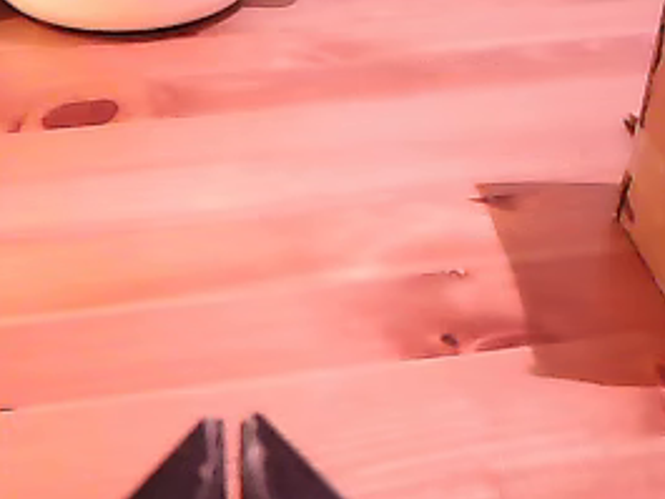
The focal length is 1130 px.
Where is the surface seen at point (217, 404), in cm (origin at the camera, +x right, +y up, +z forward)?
(-3.5, -4.7, 34.0)

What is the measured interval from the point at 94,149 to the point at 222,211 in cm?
7.2

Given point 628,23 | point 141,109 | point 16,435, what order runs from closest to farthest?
point 16,435 → point 141,109 → point 628,23

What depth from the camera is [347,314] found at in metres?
0.379

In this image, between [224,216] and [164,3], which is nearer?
[224,216]

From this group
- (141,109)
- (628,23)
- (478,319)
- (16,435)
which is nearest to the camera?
(16,435)

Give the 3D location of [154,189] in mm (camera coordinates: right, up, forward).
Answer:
(-69, 23, 437)

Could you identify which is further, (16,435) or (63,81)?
(63,81)

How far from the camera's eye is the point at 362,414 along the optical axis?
341mm

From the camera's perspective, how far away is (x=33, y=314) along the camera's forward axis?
369mm

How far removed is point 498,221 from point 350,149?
0.240 ft

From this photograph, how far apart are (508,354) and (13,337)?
0.158m

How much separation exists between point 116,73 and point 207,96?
0.158 ft

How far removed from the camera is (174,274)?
1.285 feet

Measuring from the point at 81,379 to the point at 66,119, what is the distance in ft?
0.566

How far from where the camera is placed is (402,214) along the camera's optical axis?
1.414 feet

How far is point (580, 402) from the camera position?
13.89 inches

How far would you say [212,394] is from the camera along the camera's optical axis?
0.343m

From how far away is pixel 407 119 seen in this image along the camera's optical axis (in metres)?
0.494

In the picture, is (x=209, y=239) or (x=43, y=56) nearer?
(x=209, y=239)

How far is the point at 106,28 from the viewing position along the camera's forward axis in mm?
544

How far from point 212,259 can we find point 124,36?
0.197 meters

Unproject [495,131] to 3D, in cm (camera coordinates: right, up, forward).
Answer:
(6.8, 5.0, 48.7)
